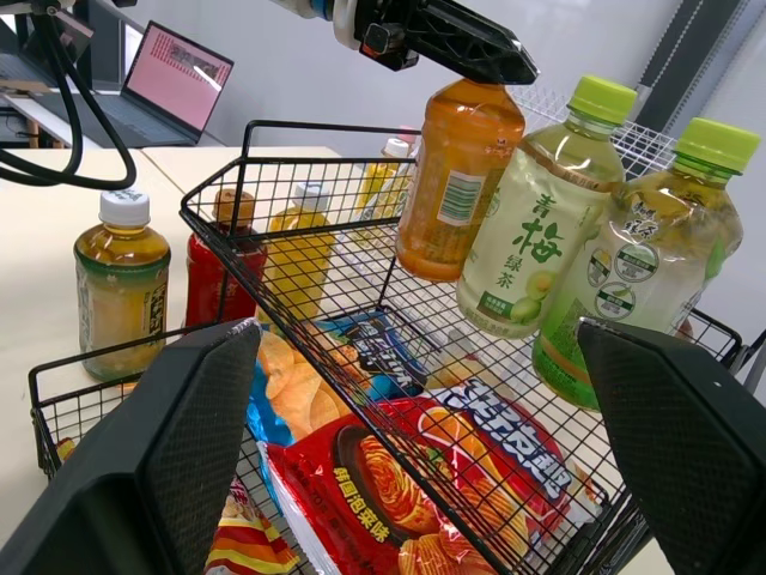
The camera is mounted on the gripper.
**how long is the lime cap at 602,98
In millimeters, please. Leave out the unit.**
27

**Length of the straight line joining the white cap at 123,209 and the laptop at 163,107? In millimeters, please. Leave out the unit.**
1054

